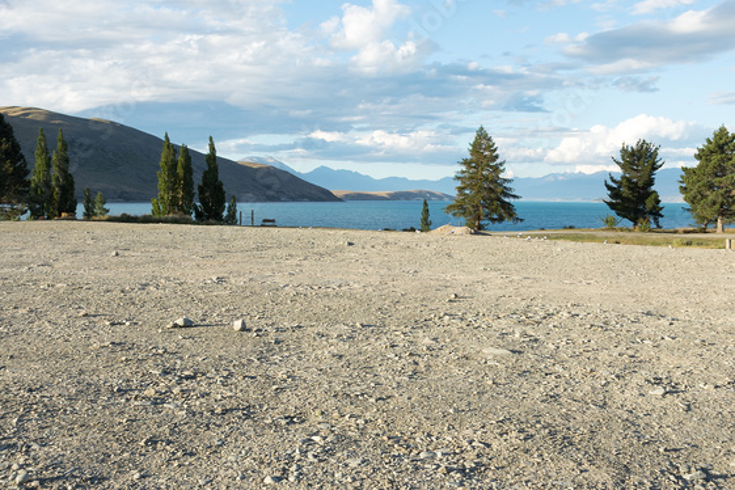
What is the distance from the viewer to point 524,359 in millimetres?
8319

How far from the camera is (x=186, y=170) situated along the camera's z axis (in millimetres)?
76238

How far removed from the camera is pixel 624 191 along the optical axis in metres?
66.3

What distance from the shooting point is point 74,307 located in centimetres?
1111

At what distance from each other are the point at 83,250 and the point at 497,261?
1330cm

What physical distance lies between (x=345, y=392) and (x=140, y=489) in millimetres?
2572

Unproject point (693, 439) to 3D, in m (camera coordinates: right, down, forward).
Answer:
(2.82, 1.67, 5.86)

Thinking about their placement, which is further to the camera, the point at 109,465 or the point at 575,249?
the point at 575,249

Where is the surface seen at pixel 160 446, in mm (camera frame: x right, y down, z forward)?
(-1651, 1593, 5458)

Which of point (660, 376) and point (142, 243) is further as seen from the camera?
point (142, 243)

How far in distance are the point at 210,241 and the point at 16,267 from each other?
1070cm

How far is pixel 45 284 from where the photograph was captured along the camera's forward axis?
1344 cm

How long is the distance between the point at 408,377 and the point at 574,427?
1998 millimetres

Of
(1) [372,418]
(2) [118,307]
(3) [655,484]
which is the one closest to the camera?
(3) [655,484]

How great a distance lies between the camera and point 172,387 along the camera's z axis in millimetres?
6947

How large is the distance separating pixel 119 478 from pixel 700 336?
826 centimetres

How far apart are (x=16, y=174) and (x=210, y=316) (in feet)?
191

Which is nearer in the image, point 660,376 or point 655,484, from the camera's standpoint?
point 655,484

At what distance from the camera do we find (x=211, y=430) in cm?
583

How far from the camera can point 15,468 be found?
16.3 ft

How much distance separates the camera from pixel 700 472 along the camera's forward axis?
5.18 m

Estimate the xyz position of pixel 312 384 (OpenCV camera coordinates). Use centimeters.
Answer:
(-58, 146, 716)

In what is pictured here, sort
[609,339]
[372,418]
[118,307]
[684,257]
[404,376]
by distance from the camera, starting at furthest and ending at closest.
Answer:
1. [684,257]
2. [118,307]
3. [609,339]
4. [404,376]
5. [372,418]
